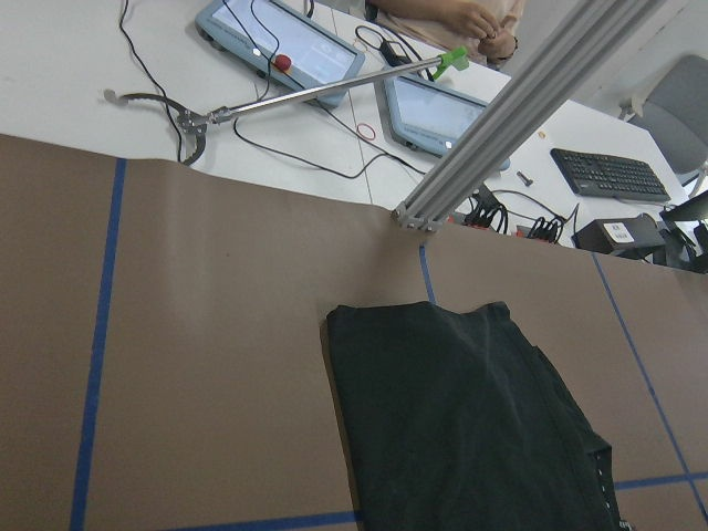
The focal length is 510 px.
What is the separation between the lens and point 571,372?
751 millimetres

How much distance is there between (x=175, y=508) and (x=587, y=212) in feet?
3.70

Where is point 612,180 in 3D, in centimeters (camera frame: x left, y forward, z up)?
(-68.3, 136.3, 23.2)

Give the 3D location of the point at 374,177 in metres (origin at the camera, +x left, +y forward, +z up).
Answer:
(-0.037, 0.946, 0.167)

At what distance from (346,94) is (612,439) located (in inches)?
30.48

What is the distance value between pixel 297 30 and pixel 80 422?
2.826 feet

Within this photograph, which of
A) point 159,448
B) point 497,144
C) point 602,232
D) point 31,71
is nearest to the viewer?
point 159,448

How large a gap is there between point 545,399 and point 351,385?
0.29m

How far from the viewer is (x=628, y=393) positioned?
2.584ft

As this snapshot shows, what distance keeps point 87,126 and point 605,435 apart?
0.84 meters

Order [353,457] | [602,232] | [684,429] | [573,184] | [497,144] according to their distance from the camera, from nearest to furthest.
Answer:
[353,457]
[497,144]
[684,429]
[602,232]
[573,184]

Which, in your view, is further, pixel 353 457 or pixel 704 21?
pixel 704 21

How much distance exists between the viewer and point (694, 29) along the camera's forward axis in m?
2.10

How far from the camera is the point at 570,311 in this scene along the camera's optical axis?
32.56 inches

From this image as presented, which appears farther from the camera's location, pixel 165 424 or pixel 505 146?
pixel 505 146

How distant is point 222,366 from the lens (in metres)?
0.51

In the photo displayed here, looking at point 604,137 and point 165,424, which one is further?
point 604,137

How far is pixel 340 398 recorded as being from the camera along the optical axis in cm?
55.1

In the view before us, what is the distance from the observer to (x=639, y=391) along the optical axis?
804mm

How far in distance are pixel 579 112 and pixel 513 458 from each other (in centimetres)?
127.3

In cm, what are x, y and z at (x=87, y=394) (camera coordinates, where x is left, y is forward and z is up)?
(23.0, 44.2, -10.8)

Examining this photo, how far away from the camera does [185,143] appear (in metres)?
0.78

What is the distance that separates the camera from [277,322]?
56.6 centimetres
